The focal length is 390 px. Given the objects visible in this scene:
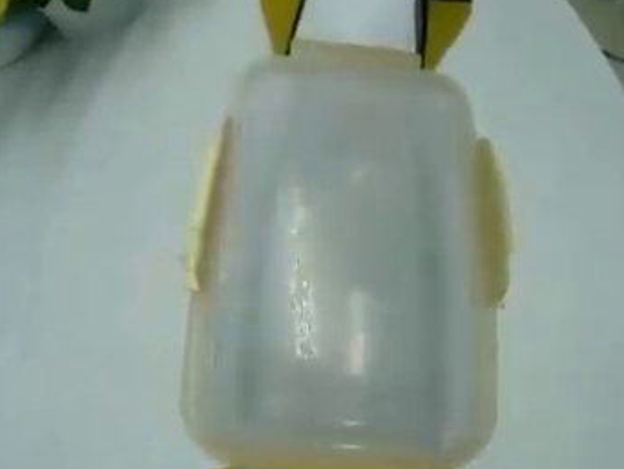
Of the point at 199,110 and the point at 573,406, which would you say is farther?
the point at 199,110

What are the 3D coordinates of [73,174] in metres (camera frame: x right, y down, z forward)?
(-0.198, -0.057, 0.276)

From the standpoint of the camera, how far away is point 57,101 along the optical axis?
1.066ft

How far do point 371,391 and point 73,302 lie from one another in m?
0.209

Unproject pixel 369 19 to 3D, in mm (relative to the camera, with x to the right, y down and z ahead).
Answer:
(49, -206, 321)

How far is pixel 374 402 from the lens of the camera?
0.147 metres

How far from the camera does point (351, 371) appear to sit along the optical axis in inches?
6.00

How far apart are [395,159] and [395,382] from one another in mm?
106

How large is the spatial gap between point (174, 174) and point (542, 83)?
0.312 metres

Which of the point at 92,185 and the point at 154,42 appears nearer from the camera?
the point at 92,185

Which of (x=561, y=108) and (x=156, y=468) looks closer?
(x=156, y=468)

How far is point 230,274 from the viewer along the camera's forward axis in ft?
0.556

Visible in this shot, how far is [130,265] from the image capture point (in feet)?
0.771

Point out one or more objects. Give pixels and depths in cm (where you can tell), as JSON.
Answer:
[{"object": "clear plastic container", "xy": [343, 263]}, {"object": "white round table", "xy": [39, 302], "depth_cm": 23.2}]

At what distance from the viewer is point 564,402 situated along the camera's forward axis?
0.577ft

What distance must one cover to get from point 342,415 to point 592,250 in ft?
0.666

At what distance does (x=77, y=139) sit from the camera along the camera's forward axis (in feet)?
0.961

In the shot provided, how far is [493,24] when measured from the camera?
0.316 metres
